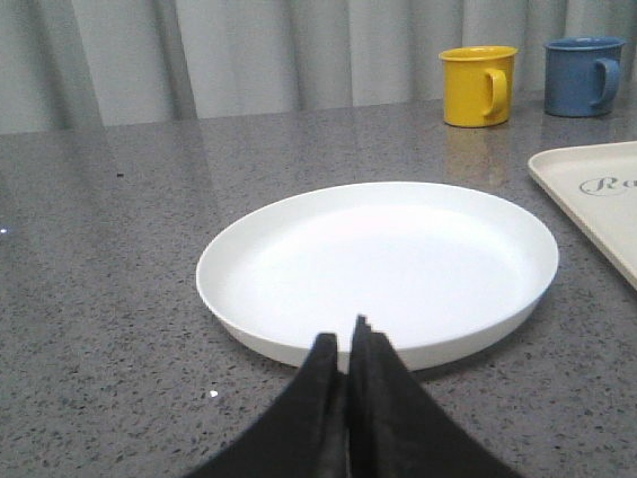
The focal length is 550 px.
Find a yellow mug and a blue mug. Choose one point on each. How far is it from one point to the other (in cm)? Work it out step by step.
Yellow mug: pixel (479, 85), depth ≈ 53.6 cm
Blue mug: pixel (583, 76), depth ≈ 53.9 cm
Difference in the image plane ≈ 10.1 cm
Depth difference = 53.9 − 53.6 = 0.3 cm
Straight-line distance = √(difference in the image plane² + depth difference²) = √(10.1² + 0.3²) = 10.1 cm
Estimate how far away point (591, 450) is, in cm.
18.3
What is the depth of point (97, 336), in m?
0.272
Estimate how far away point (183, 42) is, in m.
0.666
